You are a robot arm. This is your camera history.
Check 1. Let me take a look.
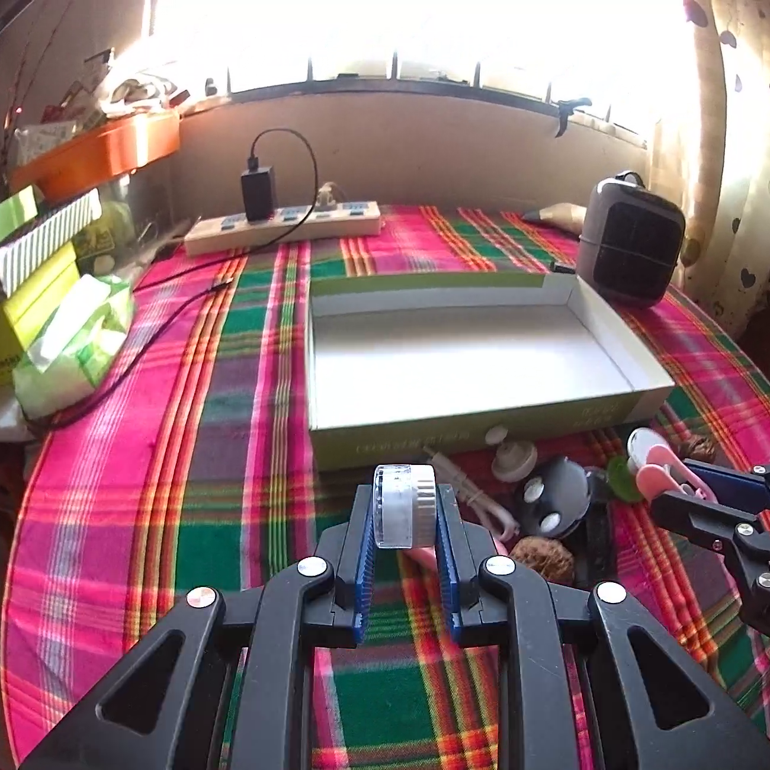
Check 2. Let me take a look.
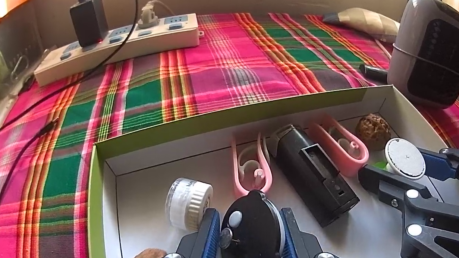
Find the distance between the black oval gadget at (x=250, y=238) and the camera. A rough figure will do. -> 10 cm
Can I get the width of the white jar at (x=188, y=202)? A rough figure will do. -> 2 cm
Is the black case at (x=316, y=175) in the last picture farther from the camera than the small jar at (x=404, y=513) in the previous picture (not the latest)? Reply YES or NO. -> YES
